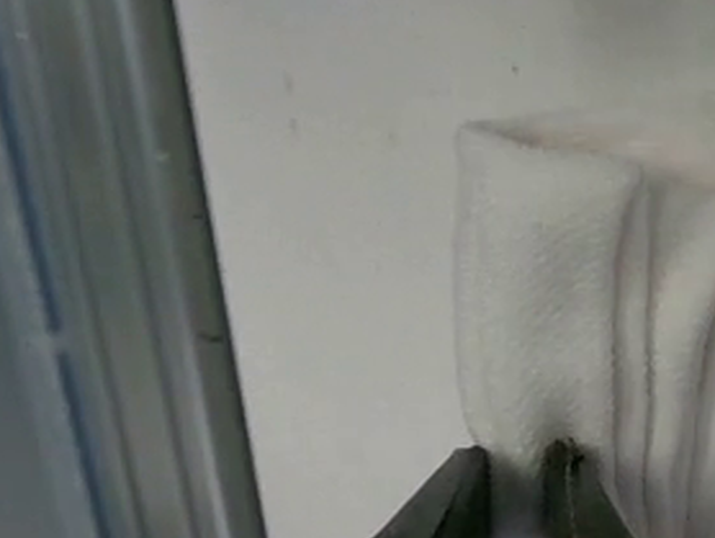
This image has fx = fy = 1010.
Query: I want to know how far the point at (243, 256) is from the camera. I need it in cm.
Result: 22.7 cm
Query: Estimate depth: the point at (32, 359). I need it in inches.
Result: 12.3 in
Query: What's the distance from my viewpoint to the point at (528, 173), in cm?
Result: 13.5 cm
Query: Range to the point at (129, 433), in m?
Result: 0.288 m
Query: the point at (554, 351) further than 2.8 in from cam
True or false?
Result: True
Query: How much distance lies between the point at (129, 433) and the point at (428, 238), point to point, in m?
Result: 0.139 m
